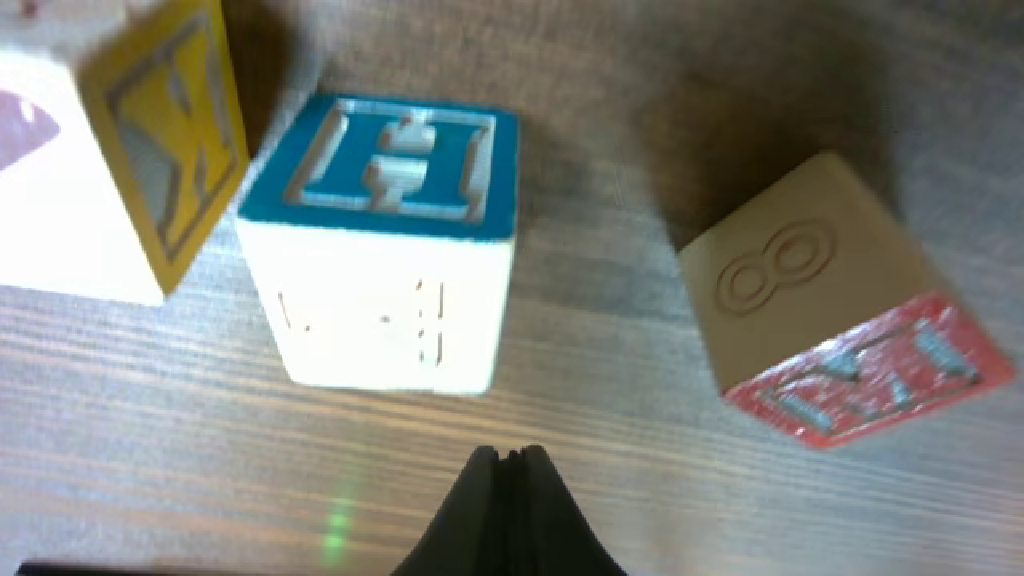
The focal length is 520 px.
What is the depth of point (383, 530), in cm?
21.5
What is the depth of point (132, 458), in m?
0.17
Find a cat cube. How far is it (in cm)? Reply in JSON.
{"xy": [848, 343], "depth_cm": 6.8}
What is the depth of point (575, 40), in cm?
7.0
